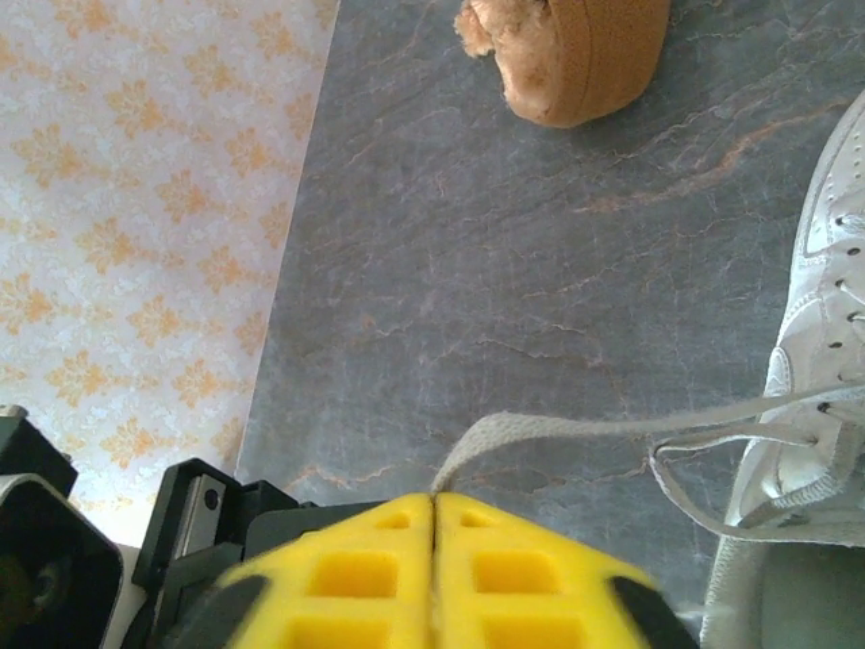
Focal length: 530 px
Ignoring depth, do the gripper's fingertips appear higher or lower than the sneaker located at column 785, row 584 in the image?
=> Higher.
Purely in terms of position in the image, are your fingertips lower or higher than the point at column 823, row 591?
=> Higher.
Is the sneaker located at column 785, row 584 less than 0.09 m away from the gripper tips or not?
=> No.
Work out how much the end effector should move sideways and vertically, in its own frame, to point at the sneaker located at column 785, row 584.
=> 0.135 m right, 0.109 m down.
